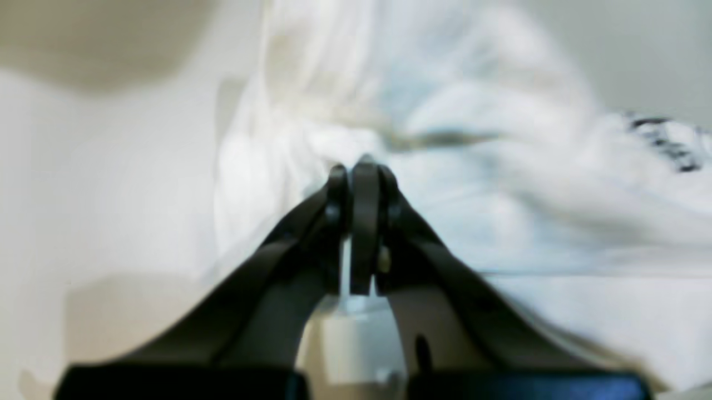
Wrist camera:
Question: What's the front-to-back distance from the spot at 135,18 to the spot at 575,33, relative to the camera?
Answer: 2.9 inches.

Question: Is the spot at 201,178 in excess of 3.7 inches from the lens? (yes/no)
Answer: Yes.

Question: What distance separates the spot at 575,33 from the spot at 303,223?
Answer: 9.9 inches.

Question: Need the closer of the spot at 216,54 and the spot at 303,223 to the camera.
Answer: The spot at 303,223.

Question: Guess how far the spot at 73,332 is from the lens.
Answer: 4.7 inches.

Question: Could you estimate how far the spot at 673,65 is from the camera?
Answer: 9.3 inches.

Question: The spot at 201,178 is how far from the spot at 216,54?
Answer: 2.5 inches.

